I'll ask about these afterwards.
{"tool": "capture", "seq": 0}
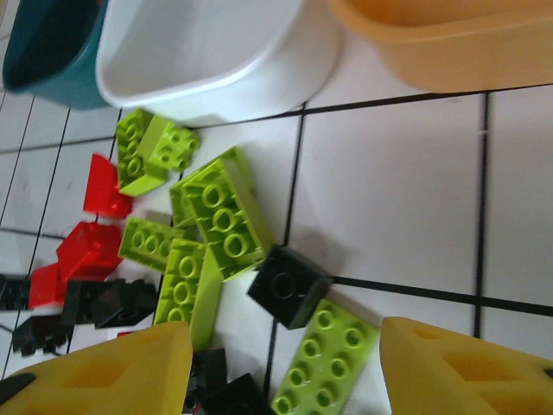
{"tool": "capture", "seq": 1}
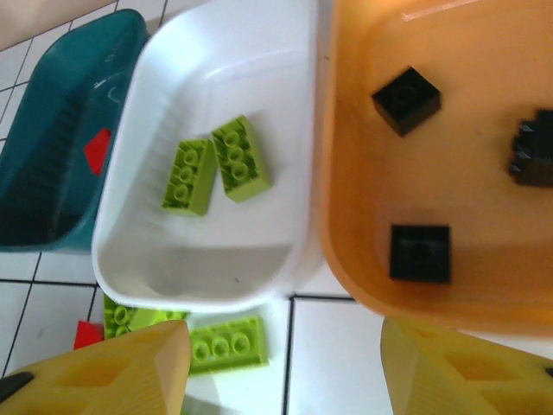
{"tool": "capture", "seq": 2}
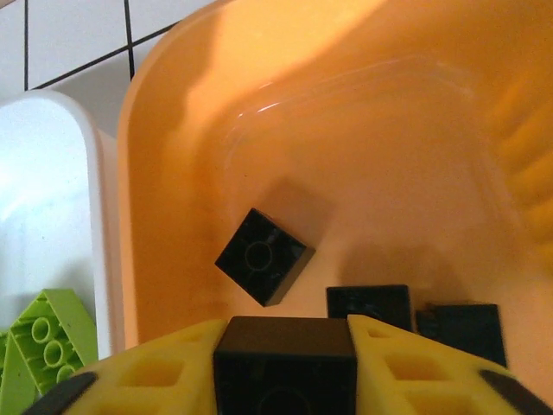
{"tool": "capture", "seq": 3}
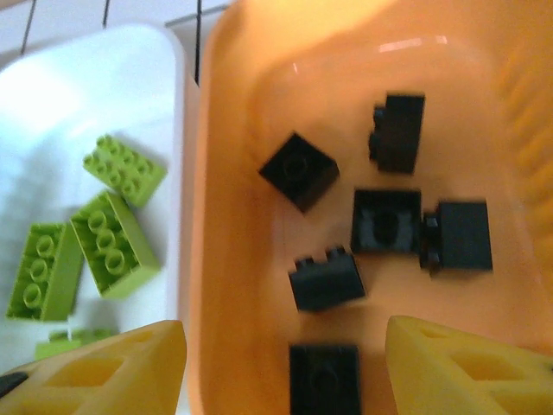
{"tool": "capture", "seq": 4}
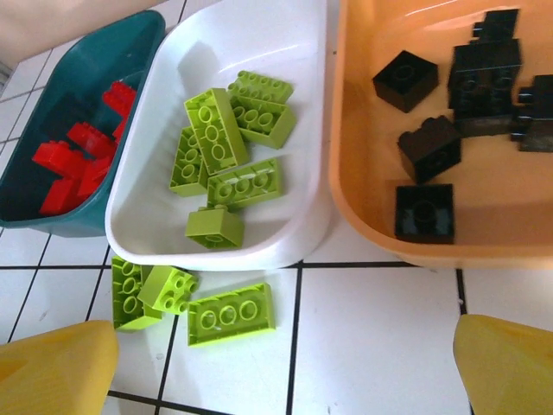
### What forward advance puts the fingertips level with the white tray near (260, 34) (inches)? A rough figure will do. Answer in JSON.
{"estimate_in": 12}

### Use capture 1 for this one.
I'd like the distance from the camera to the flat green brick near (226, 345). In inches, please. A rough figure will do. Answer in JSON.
{"estimate_in": 9}

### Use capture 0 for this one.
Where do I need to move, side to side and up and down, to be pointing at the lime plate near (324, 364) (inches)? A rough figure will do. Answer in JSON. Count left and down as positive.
{"left_in": -1, "down_in": 3}

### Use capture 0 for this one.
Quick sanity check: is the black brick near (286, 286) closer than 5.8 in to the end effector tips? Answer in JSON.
{"estimate": true}

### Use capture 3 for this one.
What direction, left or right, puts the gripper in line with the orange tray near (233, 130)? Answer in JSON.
{"estimate": "left"}

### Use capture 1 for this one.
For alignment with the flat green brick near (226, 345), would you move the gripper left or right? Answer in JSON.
{"estimate": "left"}

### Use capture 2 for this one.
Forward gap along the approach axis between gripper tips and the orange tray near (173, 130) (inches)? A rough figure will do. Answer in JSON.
{"estimate_in": 4}

